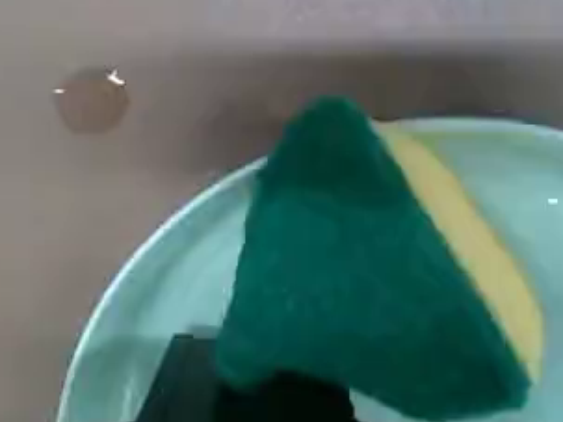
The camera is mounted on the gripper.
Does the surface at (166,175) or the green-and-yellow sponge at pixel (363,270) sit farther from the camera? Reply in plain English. Between the surface at (166,175) and the green-and-yellow sponge at pixel (363,270), the greater distance from the camera belongs to the surface at (166,175).
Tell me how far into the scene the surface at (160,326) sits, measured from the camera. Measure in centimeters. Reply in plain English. The surface at (160,326) is at a depth of 17.8 centimeters.
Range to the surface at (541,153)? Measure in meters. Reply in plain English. In camera coordinates, the surface at (541,153) has a depth of 0.146 meters.
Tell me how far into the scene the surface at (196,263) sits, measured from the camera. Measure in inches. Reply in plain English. The z-distance from the camera to the surface at (196,263) is 6.8 inches.
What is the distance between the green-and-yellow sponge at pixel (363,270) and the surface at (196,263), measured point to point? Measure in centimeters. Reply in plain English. The real-world distance between the green-and-yellow sponge at pixel (363,270) and the surface at (196,263) is approximately 5.2 centimeters.
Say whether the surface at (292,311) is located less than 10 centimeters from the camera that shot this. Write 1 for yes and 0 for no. 0
